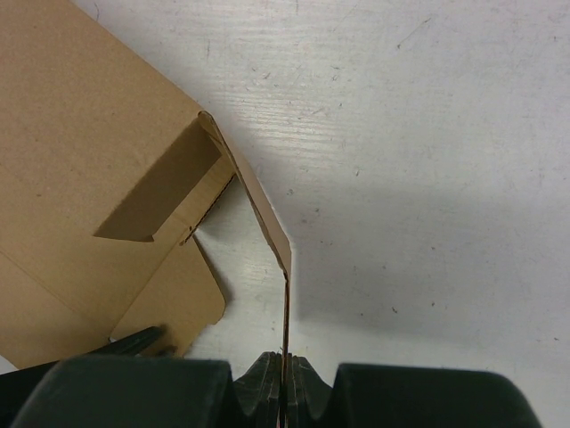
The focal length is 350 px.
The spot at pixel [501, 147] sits 0.176 m from the camera.
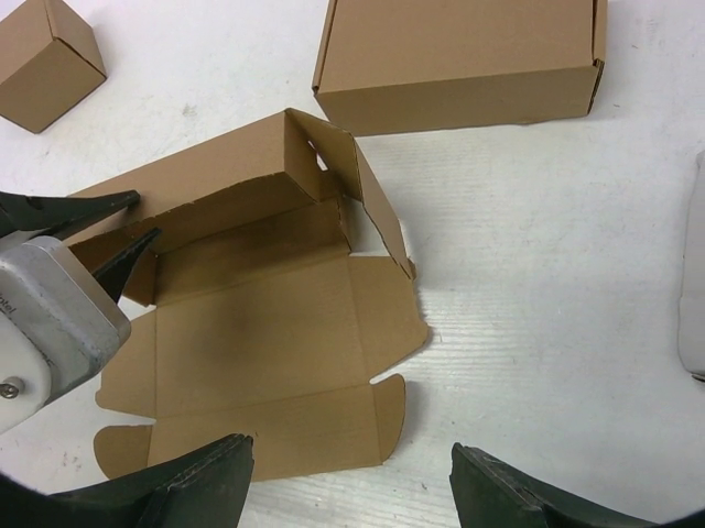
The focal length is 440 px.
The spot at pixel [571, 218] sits 0.261 m from the camera.
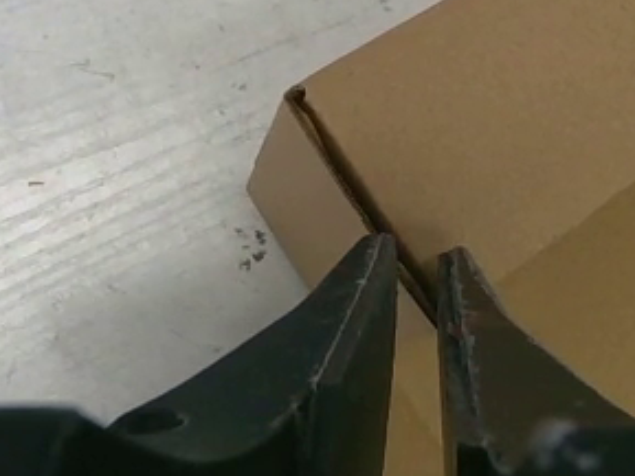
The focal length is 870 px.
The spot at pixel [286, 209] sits 0.208 m from the camera.
